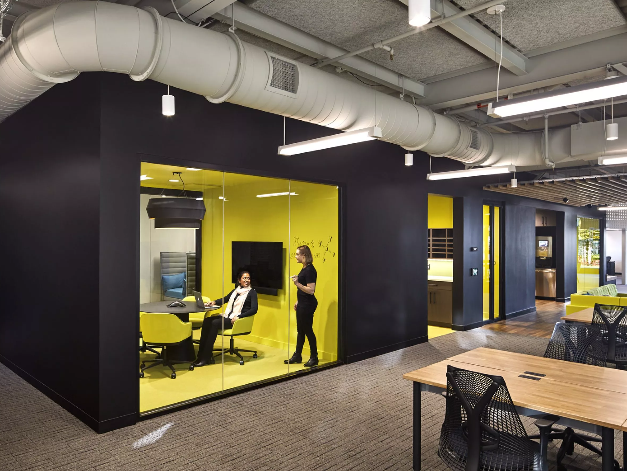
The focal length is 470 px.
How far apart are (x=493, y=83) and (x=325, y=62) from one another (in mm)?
2150

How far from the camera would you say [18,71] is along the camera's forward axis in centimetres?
359

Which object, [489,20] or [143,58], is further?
[489,20]

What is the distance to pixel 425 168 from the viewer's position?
849 cm

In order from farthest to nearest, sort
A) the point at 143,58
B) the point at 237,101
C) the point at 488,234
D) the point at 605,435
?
the point at 488,234, the point at 237,101, the point at 143,58, the point at 605,435

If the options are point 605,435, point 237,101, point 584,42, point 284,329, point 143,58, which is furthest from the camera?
point 284,329

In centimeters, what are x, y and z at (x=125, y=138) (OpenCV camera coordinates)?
(-183, -94, 452)

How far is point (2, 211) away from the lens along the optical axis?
6792mm

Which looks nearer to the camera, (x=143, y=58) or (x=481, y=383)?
(x=481, y=383)

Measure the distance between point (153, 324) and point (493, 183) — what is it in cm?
780

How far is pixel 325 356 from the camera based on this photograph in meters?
6.76

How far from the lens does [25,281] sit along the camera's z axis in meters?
6.03

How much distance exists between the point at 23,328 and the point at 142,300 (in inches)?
93.7

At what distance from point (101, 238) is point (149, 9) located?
2.10 meters

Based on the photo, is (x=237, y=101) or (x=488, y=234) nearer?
(x=237, y=101)

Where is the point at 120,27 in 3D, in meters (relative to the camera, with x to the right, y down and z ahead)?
(-1.32, -1.42, 3.21)

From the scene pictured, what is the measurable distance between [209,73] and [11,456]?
359 cm

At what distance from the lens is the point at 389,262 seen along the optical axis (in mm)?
7615

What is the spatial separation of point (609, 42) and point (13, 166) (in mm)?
7359

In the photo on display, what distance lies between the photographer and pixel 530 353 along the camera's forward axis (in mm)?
7444

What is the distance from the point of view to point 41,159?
218 inches

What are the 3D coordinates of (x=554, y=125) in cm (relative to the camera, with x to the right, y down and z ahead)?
(443, -202, 856)

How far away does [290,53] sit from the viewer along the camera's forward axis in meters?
5.36
